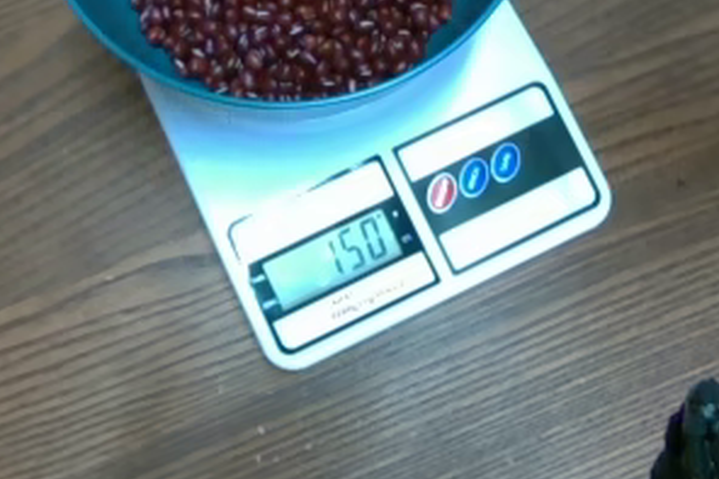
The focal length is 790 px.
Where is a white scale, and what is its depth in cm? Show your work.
Location: (380, 200)
Edges: (209, 231), (550, 71)
Span in the image = sqrt((550 - 209)**2 + (231 - 71)**2) = 377 px
True span ~ 15.3 cm
Distance = focal length * true span / span in the image = 790 * 15.3 / 377 = 32.1 cm
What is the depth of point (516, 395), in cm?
31.3
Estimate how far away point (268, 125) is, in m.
0.320
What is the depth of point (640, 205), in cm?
32.9
